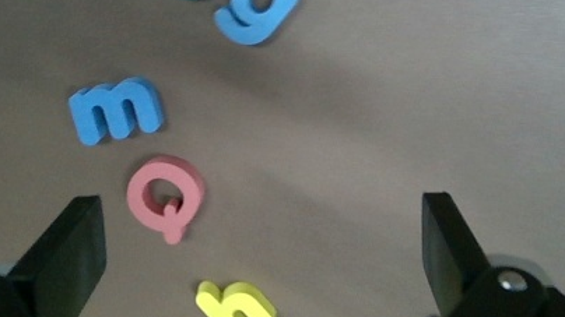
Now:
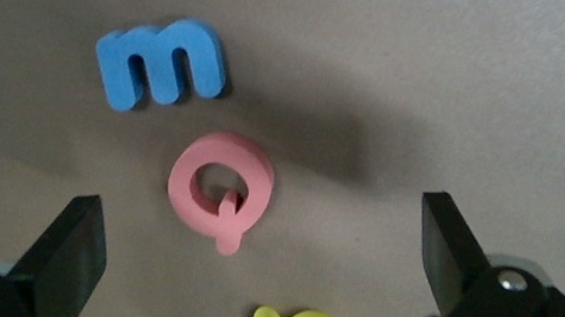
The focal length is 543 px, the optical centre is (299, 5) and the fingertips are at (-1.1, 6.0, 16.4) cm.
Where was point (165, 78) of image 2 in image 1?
[119, 121]
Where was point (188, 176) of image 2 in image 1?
[140, 189]
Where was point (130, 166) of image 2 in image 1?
[99, 185]
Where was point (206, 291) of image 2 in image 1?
[161, 271]
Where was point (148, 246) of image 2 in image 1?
[117, 241]
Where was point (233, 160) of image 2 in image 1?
[172, 176]
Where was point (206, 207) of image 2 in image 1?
[155, 210]
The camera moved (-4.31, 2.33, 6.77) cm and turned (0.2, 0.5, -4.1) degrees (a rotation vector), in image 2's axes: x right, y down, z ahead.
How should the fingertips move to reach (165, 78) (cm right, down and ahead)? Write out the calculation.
Same point in image 1: (119, 121)
Lens distortion: small
Corrected for the turn = (119, 121) rotated by (-0.2, -0.5, 4.1) degrees = (106, 110)
Parallax in x = 106 - 165 = -59 px
Pixels from centre = 106 - 299 = -193 px
Depth = (focal length * move right - pixels from centre * move ahead) / parallax = (543 * (-4.31) - (-193) * 6.77) / (-59) = (-2340.33 - (-1306.61)) / (-59) = -1033.72 / (-59) = 17.5 cm
Right of the camera = (x - centre x) * depth / focal length = (165 - 299) * 17.5 / 543 = -4.3 cm
Down from the camera = (y - centre y) * depth / focal length = (78 - 5) * 17.5 / 543 = 2.4 cm
From the fingertips = (right, down, depth) - fingertips = (-4.3, 2.4, 17.5) - (-1.1, 6.0, 16.4) = (-3.2, -3.6, 1.1) cm
Between the fingers? no
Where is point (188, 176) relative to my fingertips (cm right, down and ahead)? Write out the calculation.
Same point in image 1: (140, 189)
Lens distortion: small
Corrected for the turn = (140, 189) rotated by (-0.2, -0.5, 4.1) degrees = (122, 180)
Parallax in x = 122 - 188 = -66 px
Pixels from centre = 122 - 299 = -177 px
Depth = (focal length * move right - pixels from centre * move ahead) / parallax = (543 * (-4.31) - (-177) * 6.77) / (-66) = (-2340.33 - (-1198.29)) / (-66) = -1142.04 / (-66) = 17.3 cm
Right of the camera = (x - centre x) * depth / focal length = (188 - 299) * 17.3 / 543 = -3.5 cm
Down from the camera = (y - centre y) * depth / focal length = (176 - 5) * 17.3 / 543 = 5.4 cm
From the fingertips = (right, down, depth) - fingertips = (-3.5, 5.4, 17.3) - (-1.1, 6.0, 16.4) = (-2.4, -0.6, 0.9) cm
Between the fingers? maybe
